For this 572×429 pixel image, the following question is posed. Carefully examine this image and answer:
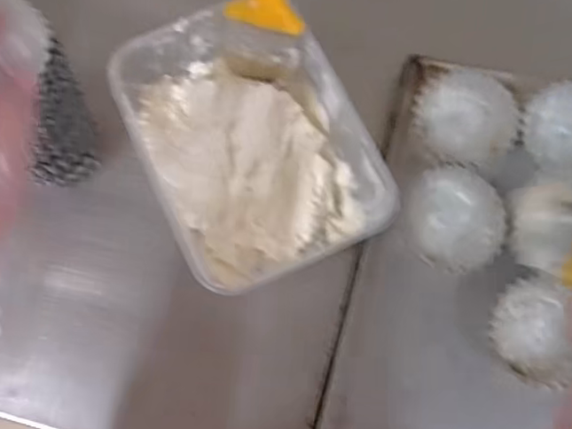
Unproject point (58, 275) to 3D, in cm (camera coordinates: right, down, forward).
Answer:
(-22.4, 6.0, 56.8)

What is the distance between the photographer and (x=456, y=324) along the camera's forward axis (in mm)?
552

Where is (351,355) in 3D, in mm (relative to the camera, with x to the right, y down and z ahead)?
(60, 129, 539)

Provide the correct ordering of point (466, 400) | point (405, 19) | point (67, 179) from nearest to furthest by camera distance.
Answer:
point (466, 400), point (67, 179), point (405, 19)

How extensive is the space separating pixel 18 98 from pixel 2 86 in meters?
0.010

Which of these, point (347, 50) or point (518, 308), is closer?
point (518, 308)

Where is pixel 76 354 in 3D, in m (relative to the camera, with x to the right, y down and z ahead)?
(-0.205, 0.137, 0.560)

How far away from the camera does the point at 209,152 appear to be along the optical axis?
595 millimetres

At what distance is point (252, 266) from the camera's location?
0.578 m

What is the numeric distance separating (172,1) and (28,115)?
1.748 feet

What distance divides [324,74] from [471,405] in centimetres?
33.2

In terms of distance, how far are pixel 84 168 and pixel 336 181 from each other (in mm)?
259

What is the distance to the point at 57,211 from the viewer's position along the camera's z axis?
0.570 metres

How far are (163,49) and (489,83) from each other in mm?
334

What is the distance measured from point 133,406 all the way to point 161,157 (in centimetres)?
24.3

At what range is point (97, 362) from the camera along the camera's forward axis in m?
0.563

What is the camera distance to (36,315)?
1.831 feet

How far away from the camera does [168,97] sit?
1.979 feet

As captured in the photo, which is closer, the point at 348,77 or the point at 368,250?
the point at 368,250

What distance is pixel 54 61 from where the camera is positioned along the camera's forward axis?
1.558 ft

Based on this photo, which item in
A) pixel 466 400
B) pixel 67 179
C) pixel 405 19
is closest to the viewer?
pixel 466 400

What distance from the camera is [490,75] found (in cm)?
63.7

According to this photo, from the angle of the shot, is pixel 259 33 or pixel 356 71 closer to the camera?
pixel 259 33
